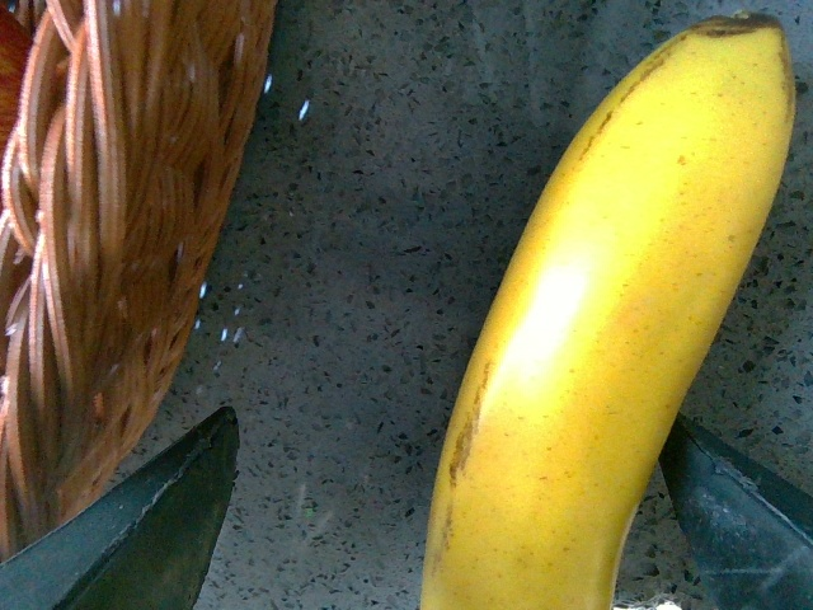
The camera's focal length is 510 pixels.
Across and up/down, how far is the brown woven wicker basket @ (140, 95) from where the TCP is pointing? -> The move is 1.6 inches left and 2.4 inches up.
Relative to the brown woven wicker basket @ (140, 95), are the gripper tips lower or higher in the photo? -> The gripper tips are lower in the photo.
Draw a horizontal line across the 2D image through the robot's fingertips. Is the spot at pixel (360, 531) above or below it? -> The spot at pixel (360, 531) appears below the robot's fingertips in the 2D image.
